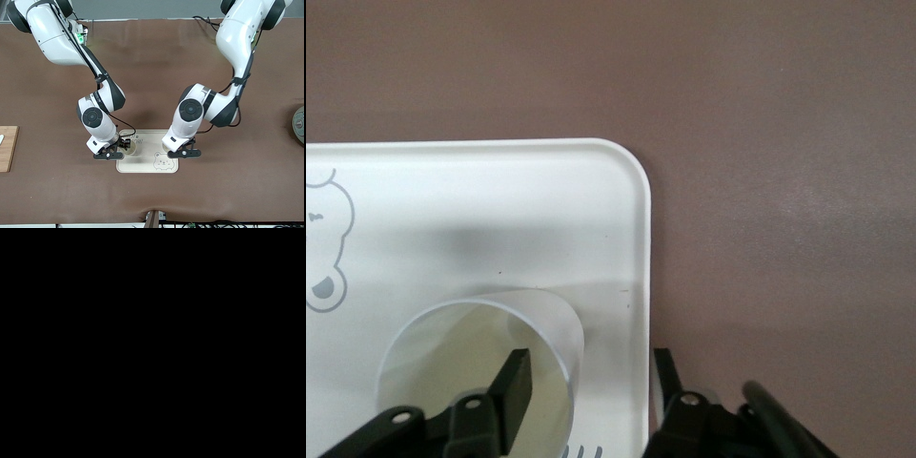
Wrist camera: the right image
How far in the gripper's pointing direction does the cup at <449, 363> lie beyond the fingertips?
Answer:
Roughly 0.015 m.
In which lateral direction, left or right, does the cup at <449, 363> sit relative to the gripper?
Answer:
Left.
